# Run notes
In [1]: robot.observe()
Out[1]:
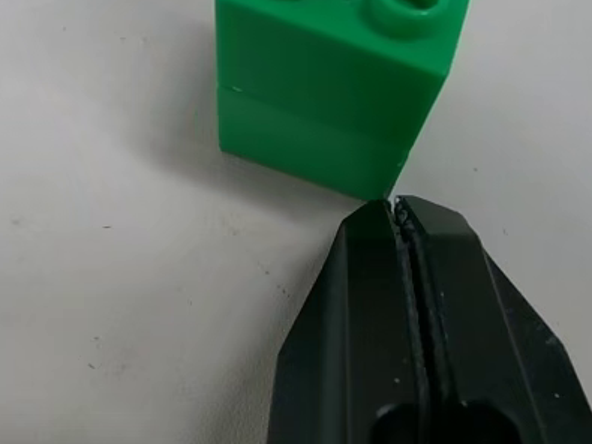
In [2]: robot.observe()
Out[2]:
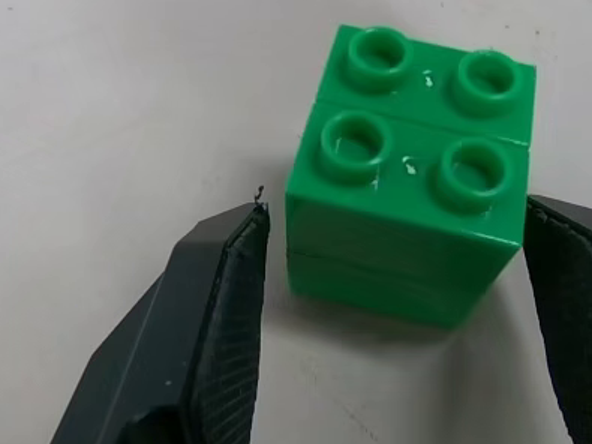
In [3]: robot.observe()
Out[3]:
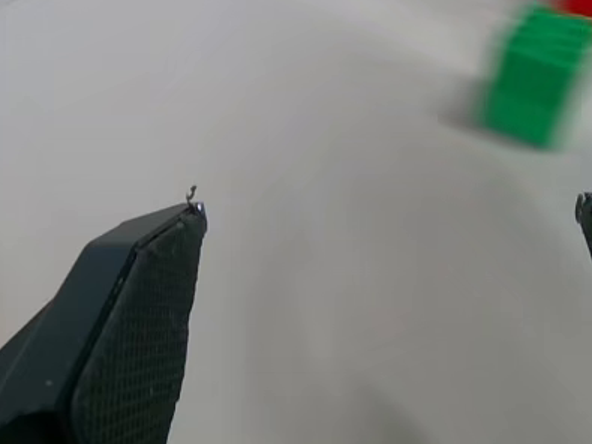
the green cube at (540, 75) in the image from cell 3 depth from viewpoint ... 20.1 cm.
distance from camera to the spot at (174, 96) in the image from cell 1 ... 11.3 cm.
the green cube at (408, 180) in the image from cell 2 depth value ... 8.5 cm.
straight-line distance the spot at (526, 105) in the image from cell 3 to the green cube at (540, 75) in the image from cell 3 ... 1.3 cm.
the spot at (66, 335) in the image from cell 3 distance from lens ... 6.5 cm.
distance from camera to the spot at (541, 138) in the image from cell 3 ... 21.6 cm.
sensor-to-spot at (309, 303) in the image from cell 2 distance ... 11.0 cm.
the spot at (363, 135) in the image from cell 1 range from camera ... 9.0 cm.
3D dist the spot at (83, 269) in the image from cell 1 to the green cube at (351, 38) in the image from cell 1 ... 5.7 cm.
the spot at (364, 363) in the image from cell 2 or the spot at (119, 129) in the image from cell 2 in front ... The spot at (364, 363) in the image from cell 2.
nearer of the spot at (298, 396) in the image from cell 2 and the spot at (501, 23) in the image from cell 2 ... The spot at (298, 396) in the image from cell 2.
